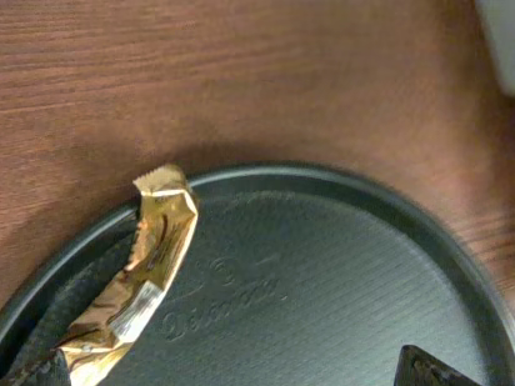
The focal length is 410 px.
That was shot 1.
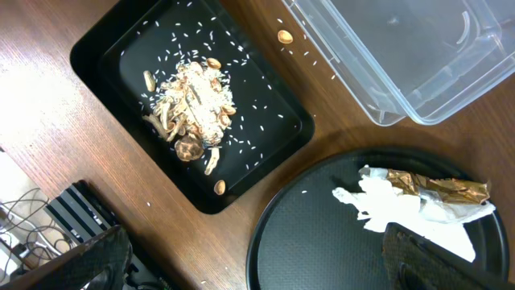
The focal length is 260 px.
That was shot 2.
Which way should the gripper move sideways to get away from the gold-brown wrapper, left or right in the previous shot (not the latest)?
Right.
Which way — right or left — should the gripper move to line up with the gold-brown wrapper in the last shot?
Right.
